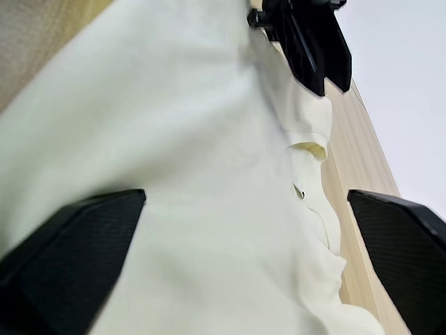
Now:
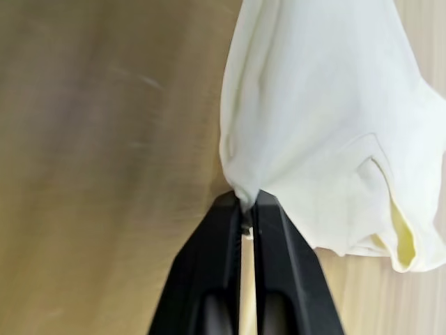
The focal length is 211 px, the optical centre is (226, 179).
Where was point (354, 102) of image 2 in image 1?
[239, 173]
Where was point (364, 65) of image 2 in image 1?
[240, 132]
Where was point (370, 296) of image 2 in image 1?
out of view
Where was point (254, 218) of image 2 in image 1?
on the gripper
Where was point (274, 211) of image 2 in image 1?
on the gripper
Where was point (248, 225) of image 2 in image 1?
on the gripper
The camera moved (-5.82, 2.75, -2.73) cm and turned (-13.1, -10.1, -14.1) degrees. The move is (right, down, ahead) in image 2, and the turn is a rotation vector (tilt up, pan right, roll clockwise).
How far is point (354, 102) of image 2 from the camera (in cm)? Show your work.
Same point in image 1: (239, 173)
Lens distortion: small
Corrected for the turn = (239, 173) rotated by (13.1, 10.1, 14.1) degrees = (285, 131)
Shift in x = 285 - 354 = -69 px
Pixels from centre = 285 - 226 = 59 px
Depth = (focal length · move right - pixels from centre · move ahead) / shift = (211 · (-5.82) - 59 · (-2.73)) / (-69) = (-1228.02 - (-161.07)) / (-69) = -1066.95 / (-69) = 15.5 cm
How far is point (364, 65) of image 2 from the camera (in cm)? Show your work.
Same point in image 1: (240, 132)
Lens distortion: small
Corrected for the turn = (240, 132) rotated by (13.1, 10.1, 14.1) degrees = (300, 86)
Shift in x = 300 - 364 = -64 px
Pixels from centre = 300 - 226 = 74 px
Depth = (focal length · move right - pixels from centre · move ahead) / shift = (211 · (-5.82) - 74 · (-2.73)) / (-64) = (-1228.02 - (-202.02)) / (-64) = -1026 / (-64) = 16.0 cm
